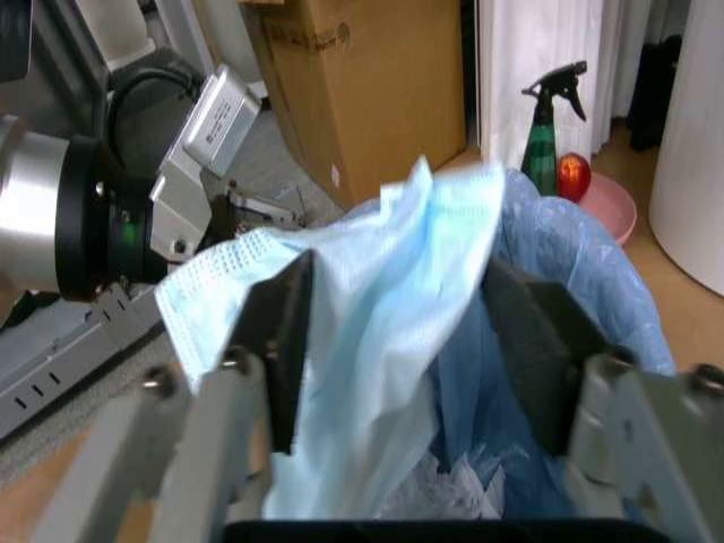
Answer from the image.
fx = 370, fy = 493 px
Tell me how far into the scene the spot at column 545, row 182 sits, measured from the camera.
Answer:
66.0 cm.
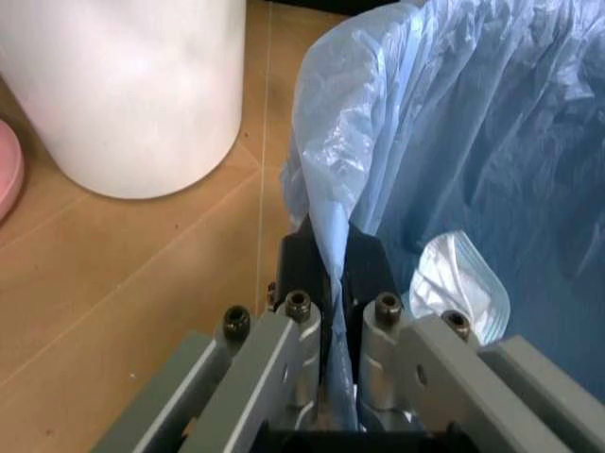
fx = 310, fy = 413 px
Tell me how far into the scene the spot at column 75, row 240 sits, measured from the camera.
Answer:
46.2 cm.
